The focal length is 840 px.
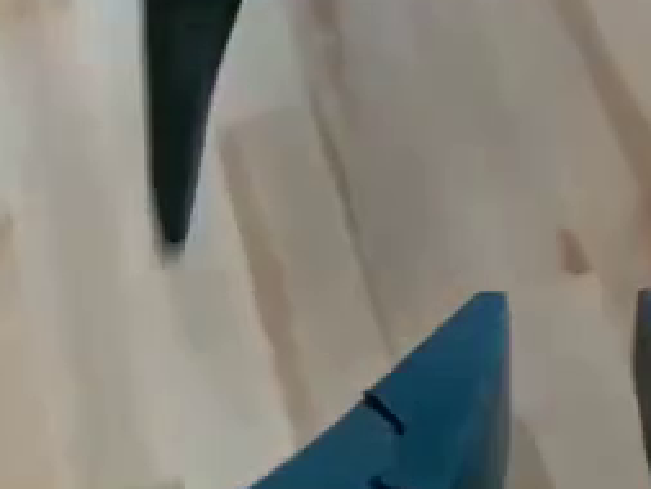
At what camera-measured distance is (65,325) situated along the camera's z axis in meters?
0.36

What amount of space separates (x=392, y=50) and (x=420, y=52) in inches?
0.50

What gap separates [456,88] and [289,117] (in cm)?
7.3

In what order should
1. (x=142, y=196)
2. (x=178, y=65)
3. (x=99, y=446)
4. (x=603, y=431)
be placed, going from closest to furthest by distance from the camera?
(x=178, y=65) → (x=603, y=431) → (x=99, y=446) → (x=142, y=196)

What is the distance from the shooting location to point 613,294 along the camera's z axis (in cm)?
32.7

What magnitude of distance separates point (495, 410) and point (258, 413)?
0.881ft

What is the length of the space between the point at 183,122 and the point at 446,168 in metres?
0.18

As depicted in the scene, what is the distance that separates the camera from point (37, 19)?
40.6 cm

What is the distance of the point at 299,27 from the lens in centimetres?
38.4

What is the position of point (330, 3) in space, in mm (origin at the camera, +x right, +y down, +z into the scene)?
(3, -109, 385)

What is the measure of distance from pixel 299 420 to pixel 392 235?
0.266ft

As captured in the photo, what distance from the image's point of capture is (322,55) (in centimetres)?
37.8

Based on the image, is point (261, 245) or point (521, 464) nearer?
point (521, 464)

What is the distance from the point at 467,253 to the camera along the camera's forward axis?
13.49 inches

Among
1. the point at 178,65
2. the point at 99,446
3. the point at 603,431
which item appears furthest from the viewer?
the point at 99,446

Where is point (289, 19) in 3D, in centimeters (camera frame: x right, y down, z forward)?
(-1.5, -10.2, 38.6)

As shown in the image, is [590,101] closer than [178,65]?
No

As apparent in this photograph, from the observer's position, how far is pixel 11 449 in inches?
13.84

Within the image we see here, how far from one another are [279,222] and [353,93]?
2.56 inches

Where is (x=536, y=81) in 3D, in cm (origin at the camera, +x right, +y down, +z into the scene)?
(9.2, -7.2, 35.8)

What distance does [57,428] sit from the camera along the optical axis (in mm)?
351

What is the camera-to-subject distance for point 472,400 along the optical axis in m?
0.07

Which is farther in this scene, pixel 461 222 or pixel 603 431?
pixel 461 222
